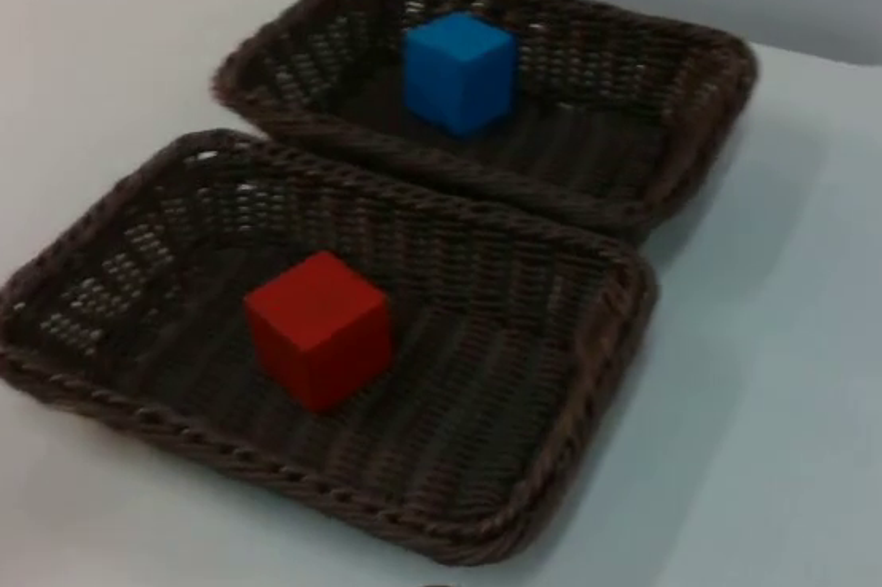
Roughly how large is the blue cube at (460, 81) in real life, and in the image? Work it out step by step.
Real size ≈ 7.6 cm
Edges: (460, 13), (460, 136)
Size in pixels = 136 − 13 = 123 px
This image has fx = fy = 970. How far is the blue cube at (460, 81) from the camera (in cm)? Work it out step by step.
Distance = focal length × real size / size in pixels = 970 × 7.6 / 123 = 59.9 cm
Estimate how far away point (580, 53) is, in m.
0.625
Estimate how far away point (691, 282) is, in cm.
55.2
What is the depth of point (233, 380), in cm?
49.0
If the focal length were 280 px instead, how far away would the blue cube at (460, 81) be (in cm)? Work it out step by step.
Distance = focal length × real size / size in pixels = 280 × 7.6 / 123 = 17.3 cm
